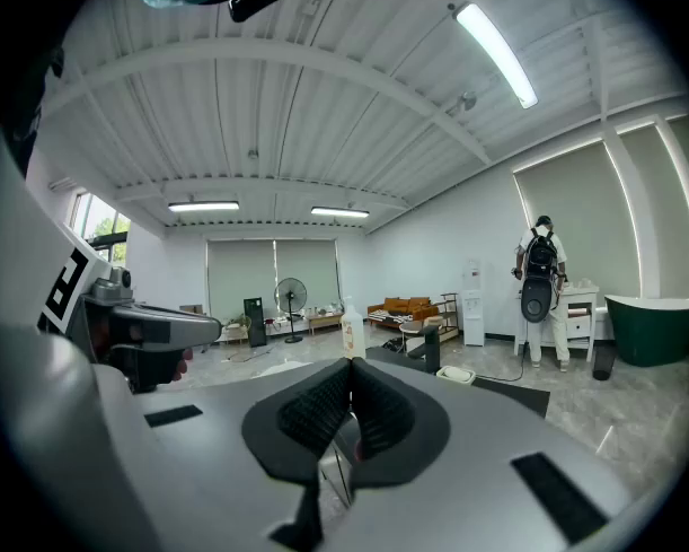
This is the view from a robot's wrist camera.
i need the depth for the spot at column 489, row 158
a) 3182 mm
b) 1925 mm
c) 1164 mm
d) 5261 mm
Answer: b
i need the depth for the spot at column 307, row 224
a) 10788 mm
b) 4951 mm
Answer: b
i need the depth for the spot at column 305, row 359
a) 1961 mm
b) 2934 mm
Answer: b
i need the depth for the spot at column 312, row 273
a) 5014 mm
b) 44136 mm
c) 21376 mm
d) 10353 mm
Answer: a
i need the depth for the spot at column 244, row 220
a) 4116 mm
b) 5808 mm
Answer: a
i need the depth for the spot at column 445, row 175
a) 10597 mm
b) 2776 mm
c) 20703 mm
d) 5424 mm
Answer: b
